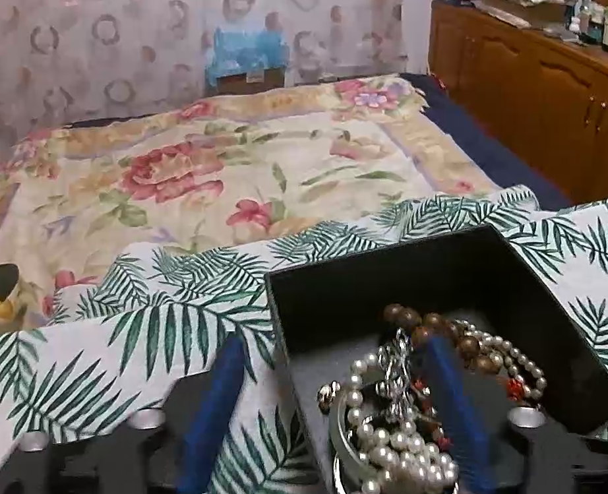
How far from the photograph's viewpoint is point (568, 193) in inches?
50.03

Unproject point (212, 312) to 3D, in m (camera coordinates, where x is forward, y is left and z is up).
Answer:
(0.246, 0.057, -0.040)

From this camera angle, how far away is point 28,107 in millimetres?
1590

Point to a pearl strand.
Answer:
[404,456]

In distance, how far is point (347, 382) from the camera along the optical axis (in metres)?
0.178

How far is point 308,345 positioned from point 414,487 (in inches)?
3.92

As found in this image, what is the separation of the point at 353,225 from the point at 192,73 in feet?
4.754

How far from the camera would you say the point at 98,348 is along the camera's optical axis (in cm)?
22.6

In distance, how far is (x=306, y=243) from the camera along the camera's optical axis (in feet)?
2.273

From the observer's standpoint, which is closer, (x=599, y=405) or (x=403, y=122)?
(x=599, y=405)

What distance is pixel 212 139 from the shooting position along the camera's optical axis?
1057 mm

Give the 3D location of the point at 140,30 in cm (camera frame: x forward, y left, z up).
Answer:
(156.1, 76.7, 97.5)

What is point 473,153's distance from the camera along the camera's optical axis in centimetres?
95.6

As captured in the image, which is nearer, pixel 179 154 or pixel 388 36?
pixel 179 154

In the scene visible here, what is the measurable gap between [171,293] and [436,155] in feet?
2.326

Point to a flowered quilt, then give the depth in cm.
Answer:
(219, 172), 92.8 cm

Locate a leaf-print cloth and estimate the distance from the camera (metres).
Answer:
(88, 383), 0.207 metres

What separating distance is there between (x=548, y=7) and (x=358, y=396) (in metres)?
1.725

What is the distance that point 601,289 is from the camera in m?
0.235

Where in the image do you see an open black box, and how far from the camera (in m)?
(556, 317), 0.164 m

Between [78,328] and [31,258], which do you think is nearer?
[78,328]
